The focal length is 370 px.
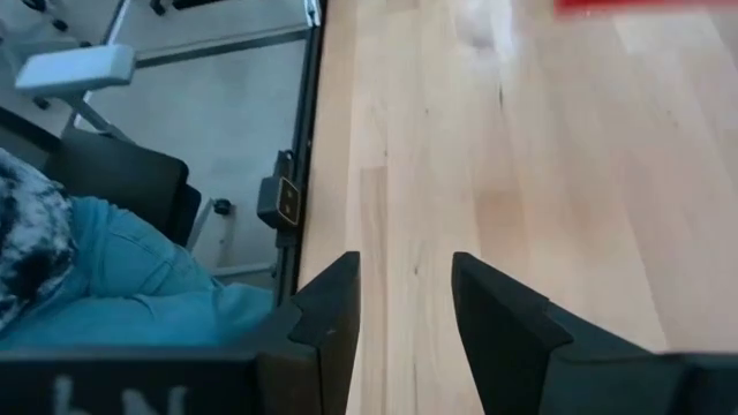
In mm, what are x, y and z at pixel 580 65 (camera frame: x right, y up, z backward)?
(250, 167, -432)

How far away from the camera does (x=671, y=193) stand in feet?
1.171

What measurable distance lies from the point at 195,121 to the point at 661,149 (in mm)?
1562

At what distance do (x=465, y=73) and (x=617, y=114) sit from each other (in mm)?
174

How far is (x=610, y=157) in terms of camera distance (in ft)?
1.255

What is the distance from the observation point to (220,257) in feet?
4.168

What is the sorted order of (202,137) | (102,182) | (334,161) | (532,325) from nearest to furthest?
1. (532,325)
2. (334,161)
3. (102,182)
4. (202,137)

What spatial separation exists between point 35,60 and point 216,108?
805 mm

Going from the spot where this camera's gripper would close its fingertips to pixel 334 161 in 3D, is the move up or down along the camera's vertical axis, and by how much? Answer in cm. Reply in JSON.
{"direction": "up", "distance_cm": 7.5}

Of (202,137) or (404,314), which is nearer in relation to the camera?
(404,314)

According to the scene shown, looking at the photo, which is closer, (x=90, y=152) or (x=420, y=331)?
(x=420, y=331)

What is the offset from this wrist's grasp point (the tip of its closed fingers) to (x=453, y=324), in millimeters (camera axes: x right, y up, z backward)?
(73, -91, -243)

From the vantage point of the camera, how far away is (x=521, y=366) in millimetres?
68

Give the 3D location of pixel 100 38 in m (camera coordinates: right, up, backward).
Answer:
(-1.302, 0.837, -1.824)

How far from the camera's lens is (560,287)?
0.345 m

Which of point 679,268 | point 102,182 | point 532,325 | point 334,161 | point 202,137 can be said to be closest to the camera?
point 532,325

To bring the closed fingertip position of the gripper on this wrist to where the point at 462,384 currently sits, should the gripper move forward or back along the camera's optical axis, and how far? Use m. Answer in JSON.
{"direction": "forward", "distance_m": 0.221}

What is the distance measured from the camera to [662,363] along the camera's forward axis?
40 millimetres

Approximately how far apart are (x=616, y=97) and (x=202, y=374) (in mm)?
492

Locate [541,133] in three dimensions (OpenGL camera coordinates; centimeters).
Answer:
(19.3, 8.3, -40.9)

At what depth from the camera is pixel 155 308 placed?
0.676 metres

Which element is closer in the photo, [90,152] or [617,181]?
[617,181]

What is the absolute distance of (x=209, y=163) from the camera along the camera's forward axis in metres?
1.442

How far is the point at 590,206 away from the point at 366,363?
269 mm

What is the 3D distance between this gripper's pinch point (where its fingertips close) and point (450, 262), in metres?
0.279

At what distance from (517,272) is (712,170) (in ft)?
0.698

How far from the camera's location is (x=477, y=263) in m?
0.098
